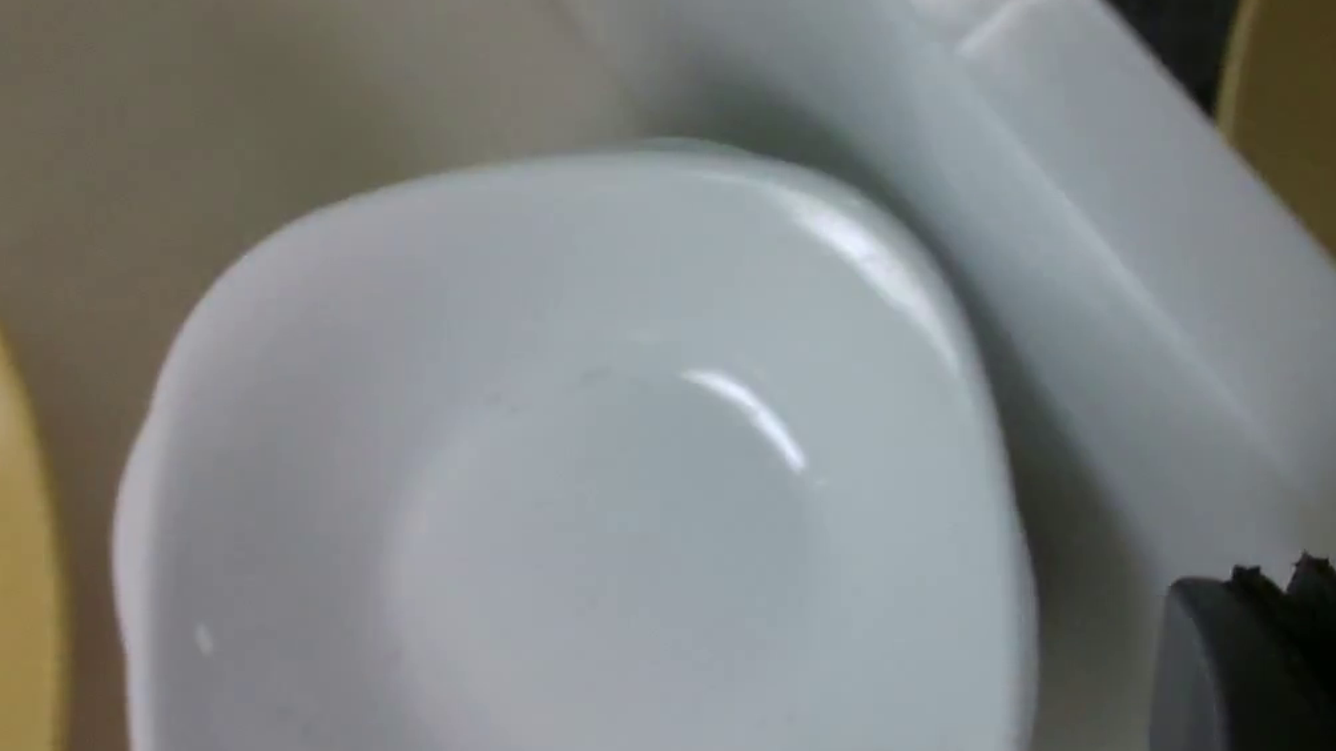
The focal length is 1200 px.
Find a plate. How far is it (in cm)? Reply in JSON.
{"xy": [575, 566], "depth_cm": 19.7}
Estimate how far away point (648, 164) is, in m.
0.18
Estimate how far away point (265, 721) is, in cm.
18.1
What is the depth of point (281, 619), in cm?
18.6
